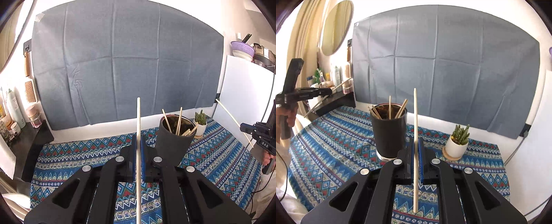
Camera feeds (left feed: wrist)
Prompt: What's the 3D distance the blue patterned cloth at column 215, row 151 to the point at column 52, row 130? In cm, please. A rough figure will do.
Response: Roughly 83 centimeters in a straight line.

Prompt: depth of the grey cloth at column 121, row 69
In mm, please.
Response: That's 416 millimeters.

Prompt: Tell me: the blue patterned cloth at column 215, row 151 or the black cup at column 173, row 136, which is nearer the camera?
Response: The black cup, I think.

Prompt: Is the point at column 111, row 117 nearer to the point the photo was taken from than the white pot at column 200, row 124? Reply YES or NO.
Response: NO

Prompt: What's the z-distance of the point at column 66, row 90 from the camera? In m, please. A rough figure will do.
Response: Roughly 0.38 meters from the viewpoint.

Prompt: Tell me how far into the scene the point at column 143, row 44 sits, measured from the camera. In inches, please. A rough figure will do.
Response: Roughly 15 inches from the viewpoint.

